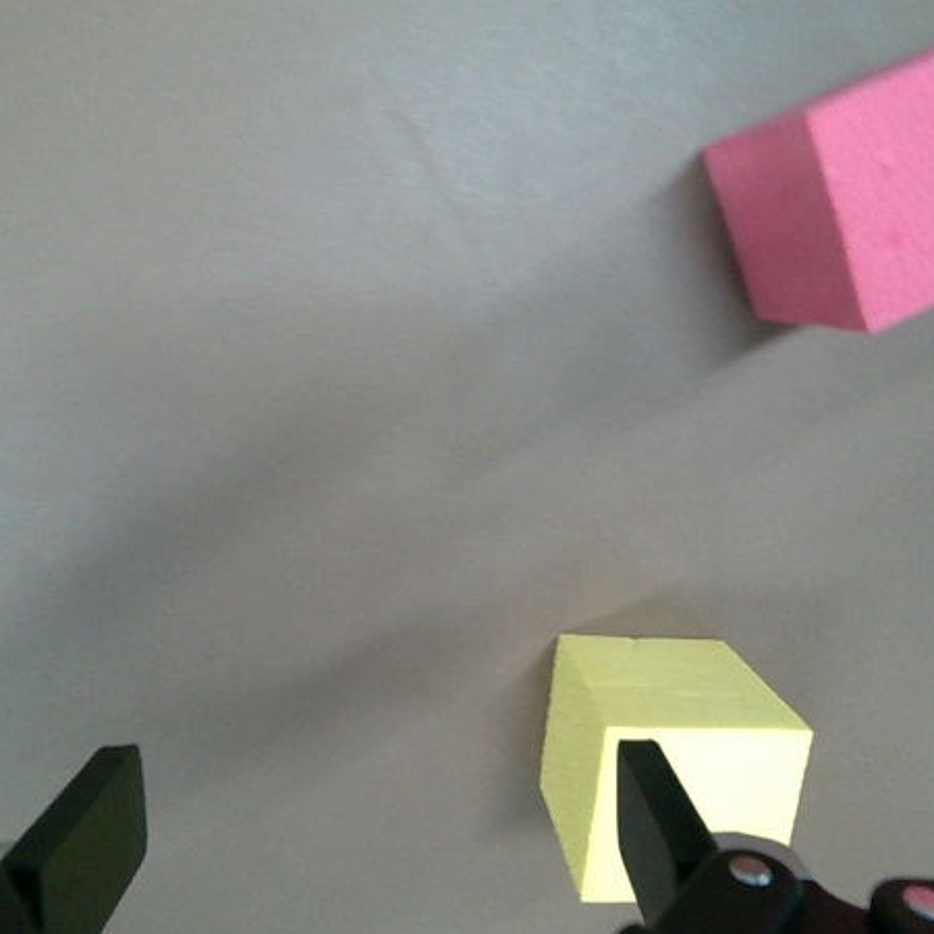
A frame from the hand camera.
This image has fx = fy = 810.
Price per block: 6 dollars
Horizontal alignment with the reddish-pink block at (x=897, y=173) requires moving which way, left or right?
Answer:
Right
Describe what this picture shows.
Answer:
A pink block and a pale yellow block sit on a plain grey surface, with the dark fingers of a gripper visible along the bottom edge.
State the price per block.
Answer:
6 dollars
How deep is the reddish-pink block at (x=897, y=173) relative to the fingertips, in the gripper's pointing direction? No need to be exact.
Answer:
49 millimeters
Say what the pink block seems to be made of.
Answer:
It looks like it is made of foam.
